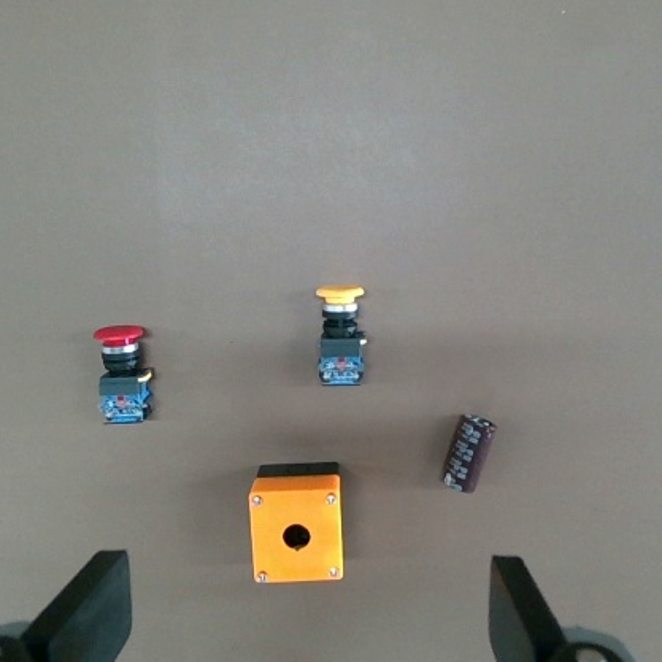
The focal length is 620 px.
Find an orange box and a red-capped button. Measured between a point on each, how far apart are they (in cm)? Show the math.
Orange box: pixel (294, 499), depth ≈ 48.5 cm
Red-capped button: pixel (115, 335), depth ≈ 49.0 cm
Offset across the image ≈ 19.3 cm
Depth offset = 49.0 - 48.5 = 0.5 cm
Distance = √(offset across the image² + depth offset²) = √(19.3² + 0.5²) = 19.3 cm
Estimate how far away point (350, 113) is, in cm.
48.8
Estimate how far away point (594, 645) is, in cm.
10.9
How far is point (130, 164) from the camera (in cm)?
49.0
